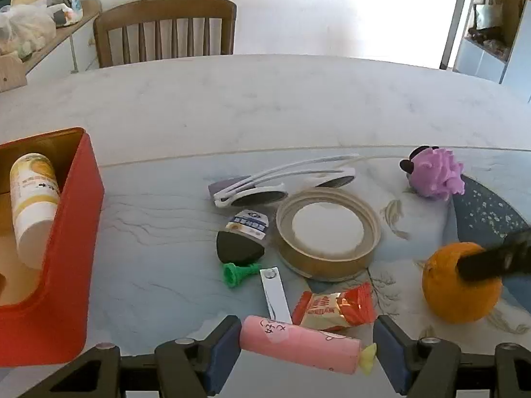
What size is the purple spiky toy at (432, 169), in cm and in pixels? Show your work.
Actual size ≈ 4.8 cm
Edges: (432, 146), (432, 199)
Size in the image = 199 − 146 = 53 px
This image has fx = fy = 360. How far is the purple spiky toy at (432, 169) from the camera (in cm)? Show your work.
Distance from the camera = focal length × actual size ÷ size in the image = 360 × 4.8 ÷ 53 = 32.6 cm
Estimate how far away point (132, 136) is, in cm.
35.7
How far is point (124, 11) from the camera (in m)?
0.832
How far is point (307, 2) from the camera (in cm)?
103.5
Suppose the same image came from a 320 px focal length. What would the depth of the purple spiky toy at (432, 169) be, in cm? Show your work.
Distance from the camera = focal length × actual size ÷ size in the image = 320 × 4.8 ÷ 53 = 29.0 cm
